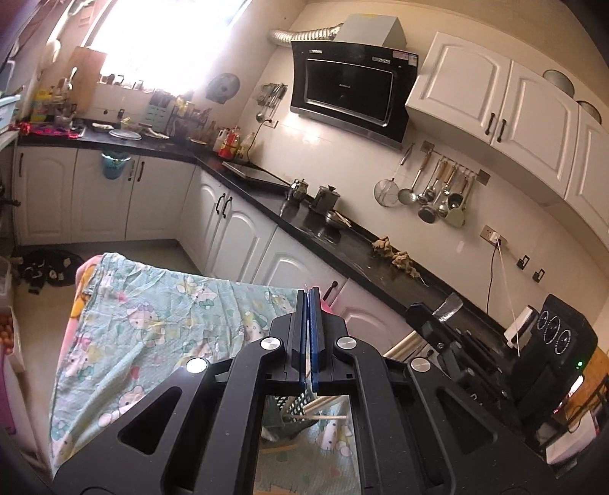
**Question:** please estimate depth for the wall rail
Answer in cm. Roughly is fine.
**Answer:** 105cm

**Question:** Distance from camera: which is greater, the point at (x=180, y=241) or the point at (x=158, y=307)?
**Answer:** the point at (x=180, y=241)

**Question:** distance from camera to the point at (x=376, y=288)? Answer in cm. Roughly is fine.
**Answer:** 78cm

